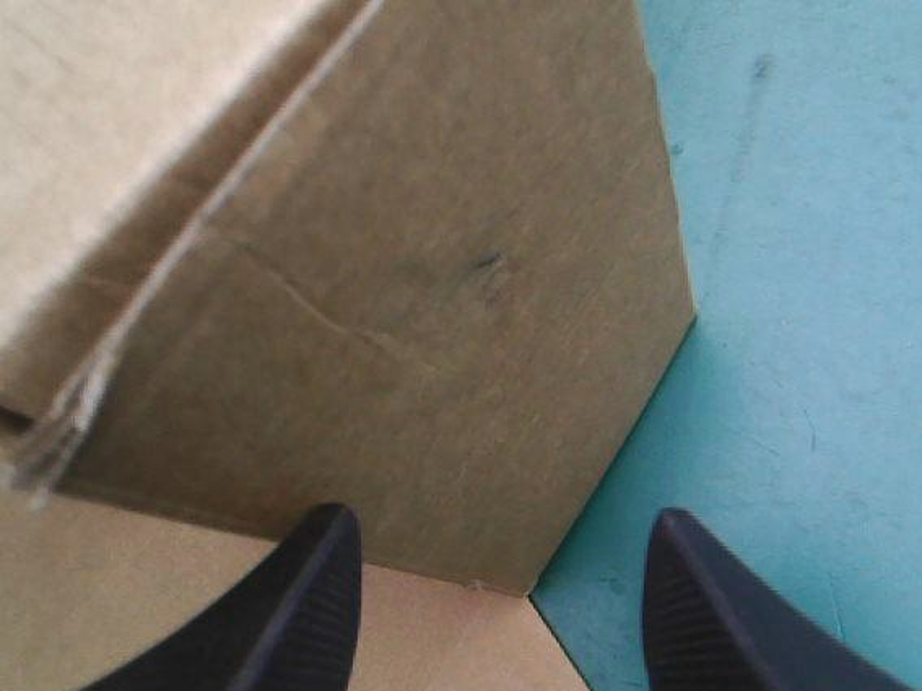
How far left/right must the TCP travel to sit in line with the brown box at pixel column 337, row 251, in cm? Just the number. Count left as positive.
2.0
